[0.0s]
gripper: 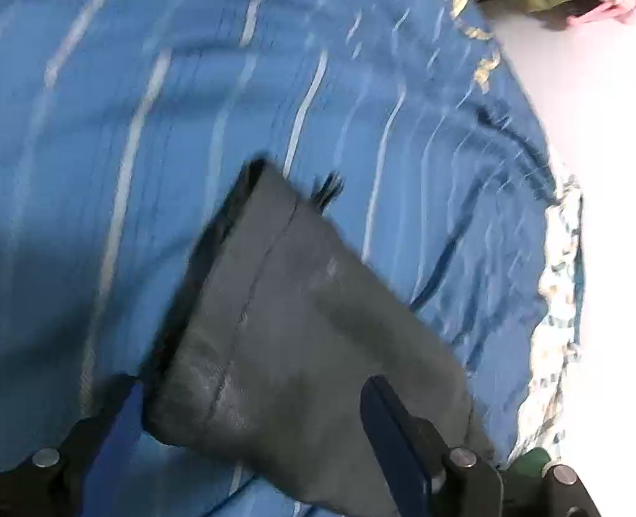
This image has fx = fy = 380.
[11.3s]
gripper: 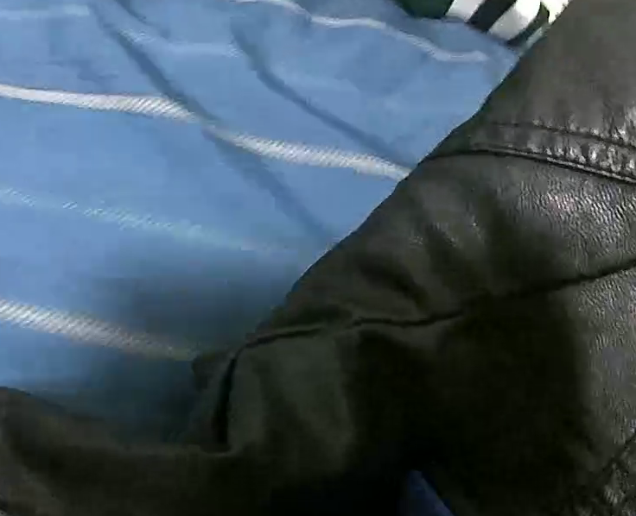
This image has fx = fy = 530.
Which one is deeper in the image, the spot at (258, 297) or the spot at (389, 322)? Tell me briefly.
The spot at (258, 297), by depth.

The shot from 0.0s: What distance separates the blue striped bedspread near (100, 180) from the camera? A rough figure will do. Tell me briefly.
About 104 mm from the camera.

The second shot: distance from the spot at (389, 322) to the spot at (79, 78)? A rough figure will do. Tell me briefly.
roughly 123 mm

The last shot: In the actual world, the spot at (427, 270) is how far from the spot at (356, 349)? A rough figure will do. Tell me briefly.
Close to 20 mm.

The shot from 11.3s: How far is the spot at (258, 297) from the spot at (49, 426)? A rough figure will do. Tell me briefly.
About 66 mm.

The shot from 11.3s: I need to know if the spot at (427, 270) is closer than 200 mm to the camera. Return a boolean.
true

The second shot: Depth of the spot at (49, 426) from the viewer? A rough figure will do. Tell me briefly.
92 mm, roughly.

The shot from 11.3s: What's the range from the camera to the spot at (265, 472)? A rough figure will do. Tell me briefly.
About 99 mm from the camera.

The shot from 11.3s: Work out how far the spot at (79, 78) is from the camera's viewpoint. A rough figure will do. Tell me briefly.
Somewhere near 150 mm.

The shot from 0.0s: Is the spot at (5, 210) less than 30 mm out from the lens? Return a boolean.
false

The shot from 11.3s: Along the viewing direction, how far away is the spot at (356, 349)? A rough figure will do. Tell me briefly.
Maybe 102 mm.

